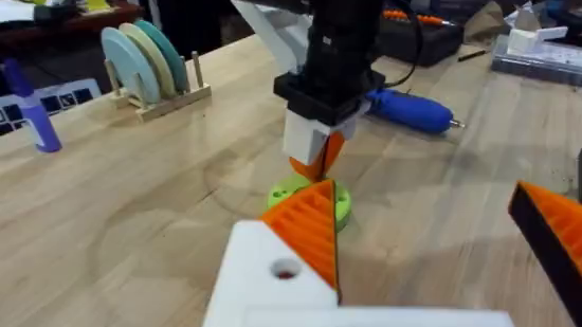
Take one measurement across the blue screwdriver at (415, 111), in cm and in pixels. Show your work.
True size ≈ 4.6 cm
Edges: (410, 127), (420, 97)
Apparent size = √((420 − 410)² + (127 − 97)²) = 32 px
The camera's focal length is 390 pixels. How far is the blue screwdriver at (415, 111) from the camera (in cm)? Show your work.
Depth = focal length × true size ÷ apparent size = 390 × 4.6 ÷ 32 = 56.1 cm
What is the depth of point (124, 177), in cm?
45.5
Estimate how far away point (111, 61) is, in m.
0.565
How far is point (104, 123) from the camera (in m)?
0.555
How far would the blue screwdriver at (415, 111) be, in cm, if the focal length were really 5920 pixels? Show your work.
Depth = focal length × true size ÷ apparent size = 5920 × 4.6 ÷ 32 = 851.0 cm
